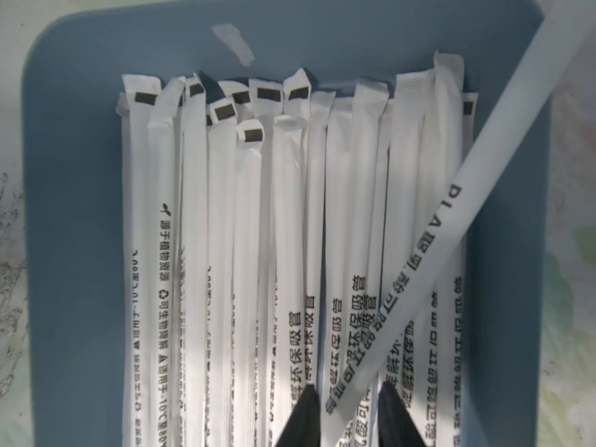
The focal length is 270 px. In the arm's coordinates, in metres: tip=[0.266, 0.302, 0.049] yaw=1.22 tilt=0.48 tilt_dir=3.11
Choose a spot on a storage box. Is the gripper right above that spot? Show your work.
Storage box: pixel (347, 33)
Spot straight below the gripper: (345, 374)
Error right in the picture: about 0.001 m
Error up in the picture: about 0.124 m
Picture right, in the arm's axes = (cos(yaw), sin(yaw)) = (cos(1.22), sin(1.22)) = (0.344, 0.939)
Picture up, in the arm's axes = (-sin(yaw), cos(yaw)) = (-0.939, 0.344)
Move = error right * picture right + error up * picture up = 0.001 * (0.344, 0.939) + 0.124 * (-0.939, 0.344) = (-0.116, 0.044) m
New position = tip + move = (0.266, 0.302) + (-0.116, 0.044) = (0.150, 0.346) m
Distance to move = sqrt((-0.116)^2 + 0.044^2) = 0.124 m
Lined up (within 0.02 m)? 0.124 >= 0.02, so no
